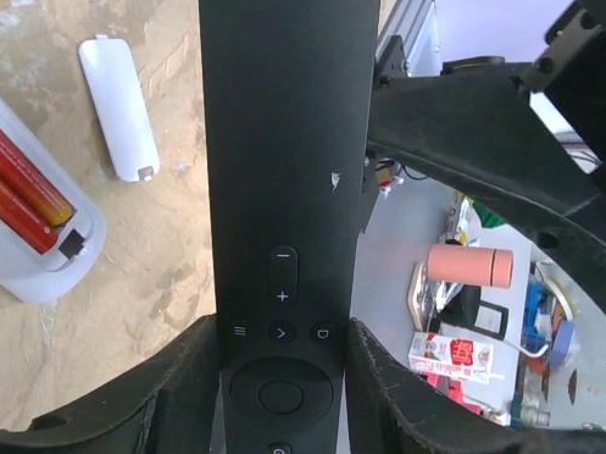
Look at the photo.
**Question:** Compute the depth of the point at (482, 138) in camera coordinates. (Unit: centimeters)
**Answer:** ~15.1 cm

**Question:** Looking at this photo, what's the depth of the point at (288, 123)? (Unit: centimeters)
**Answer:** ~11.1 cm

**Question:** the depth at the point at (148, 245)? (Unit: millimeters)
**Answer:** ~239 mm

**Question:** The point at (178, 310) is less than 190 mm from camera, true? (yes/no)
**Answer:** no

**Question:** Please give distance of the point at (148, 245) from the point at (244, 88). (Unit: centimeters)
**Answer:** ~15.2 cm

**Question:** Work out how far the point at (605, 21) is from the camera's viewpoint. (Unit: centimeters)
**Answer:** ~14.3 cm

